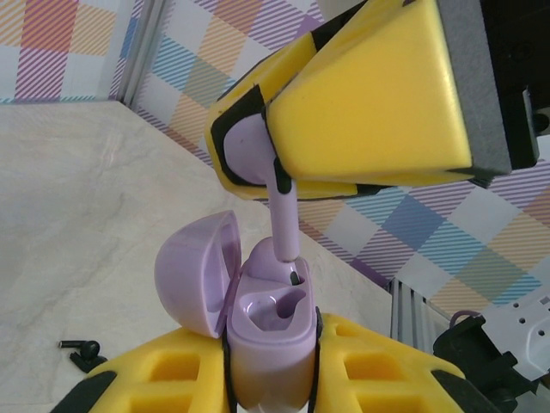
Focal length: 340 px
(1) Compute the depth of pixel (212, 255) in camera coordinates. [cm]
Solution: 7.5
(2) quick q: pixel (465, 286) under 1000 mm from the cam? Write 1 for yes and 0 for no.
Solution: 1
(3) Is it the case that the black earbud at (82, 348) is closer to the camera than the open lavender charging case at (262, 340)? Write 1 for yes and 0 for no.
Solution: 0
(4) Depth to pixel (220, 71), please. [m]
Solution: 0.725
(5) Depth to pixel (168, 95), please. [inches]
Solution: 30.7
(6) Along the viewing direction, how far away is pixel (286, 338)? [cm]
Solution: 6.7
